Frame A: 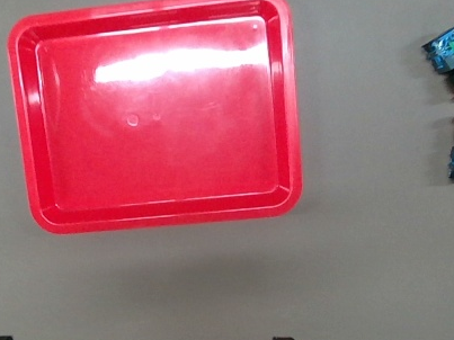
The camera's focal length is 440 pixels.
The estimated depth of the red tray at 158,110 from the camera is 21.2 inches.
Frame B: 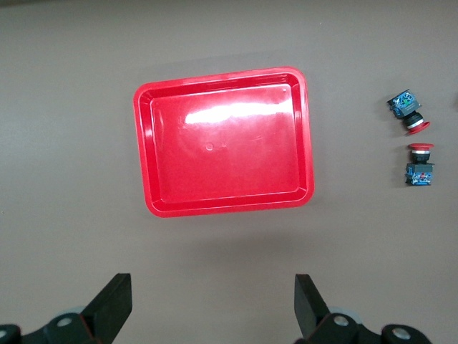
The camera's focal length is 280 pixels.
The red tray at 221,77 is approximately 13.1 inches in width.
